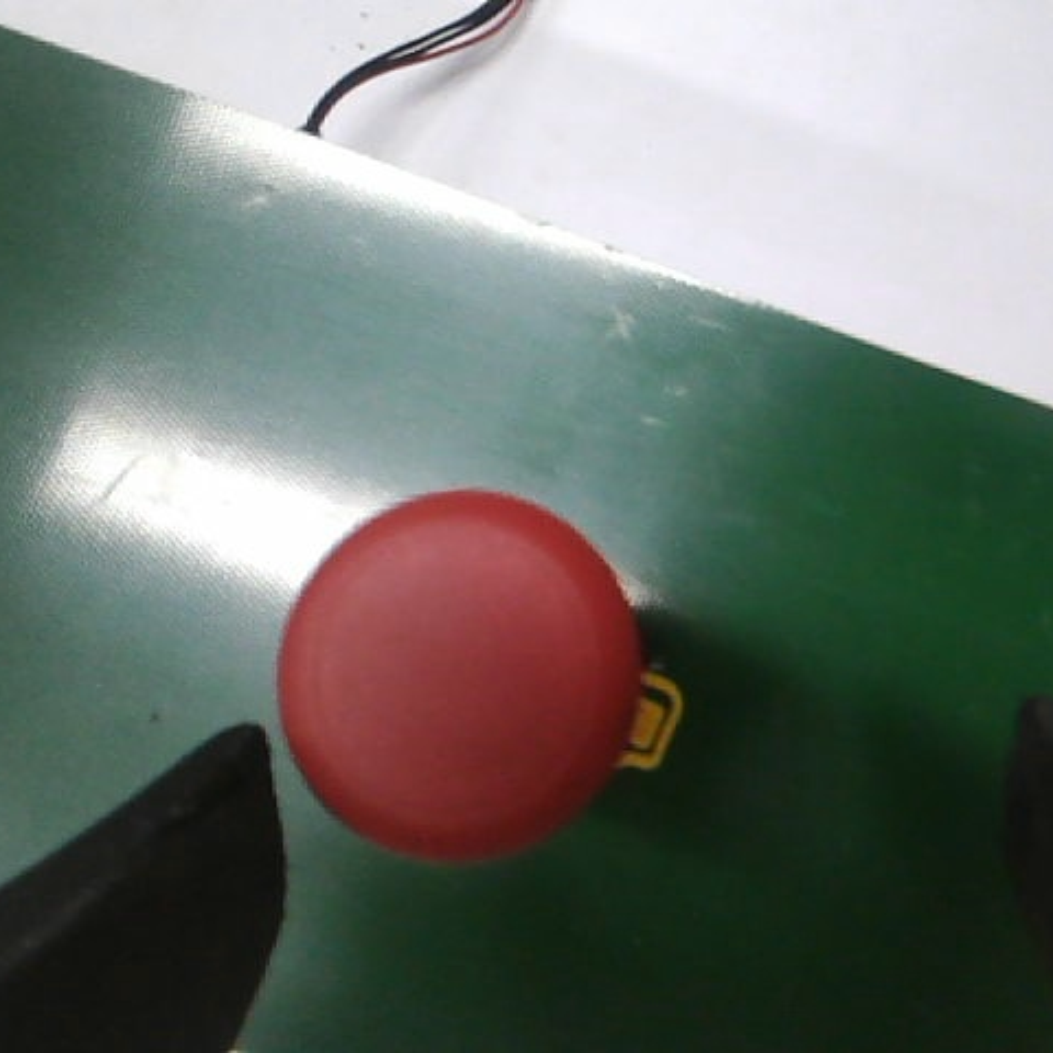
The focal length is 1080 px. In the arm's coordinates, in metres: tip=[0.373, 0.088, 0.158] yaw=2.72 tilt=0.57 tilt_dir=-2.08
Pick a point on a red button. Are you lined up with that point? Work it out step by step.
Red button: at (461, 670)
Going straight down, the gripper lands at: (639, 773)
Error right in the picture ≈ -0.019 m
Error up in the picture ≈ 0.013 m
Picture right, in the arm's axes = (cos(yaw), sin(yaw)) = (cos(2.72), sin(2.72)) = (-0.912, 0.409)
Picture up, in the arm's axes = (-sin(yaw), cos(yaw)) = (-0.409, -0.912)
Move = error right · picture right + error up · picture up = -0.019 · (-0.912, 0.409) + 0.013 · (-0.409, -0.912) = (0.012, -0.020) m
New position = tip + move = (0.373, 0.088) + (0.012, -0.020) = (0.385, 0.068) m
Length of the move = √(0.012² + (-0.020)²) = 0.023 m
Lined up (within 0.02 m)? 0.023 ≥ 0.02, so no
